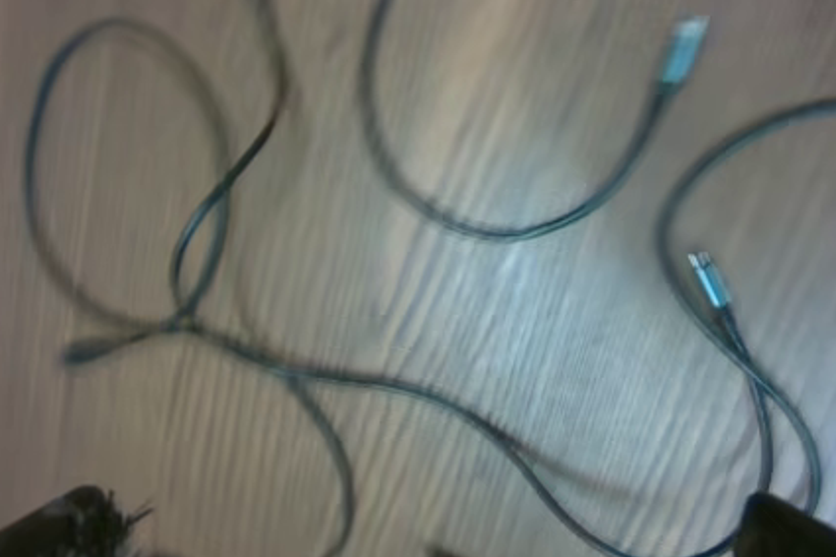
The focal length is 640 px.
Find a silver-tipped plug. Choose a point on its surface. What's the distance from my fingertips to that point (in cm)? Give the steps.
Where the fingertips would meet: at (435, 522), depth ≈ 9.5 cm
Silver-tipped plug: at (689, 28), depth ≈ 28.5 cm
Ahead = object depth − fingertip depth = 28.5 − 9.5 = 19.0 cm
Right of the fingertips ≈ 11.4 cm
Down from the fingertips ≈ -15.1 cm
Distance = √(ahead² + right² + down²) = √(19.0² + 11.4² + (-15.1)²) = 26.8 cm
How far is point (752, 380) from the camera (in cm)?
30.1
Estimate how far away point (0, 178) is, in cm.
42.7
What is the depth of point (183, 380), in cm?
40.7
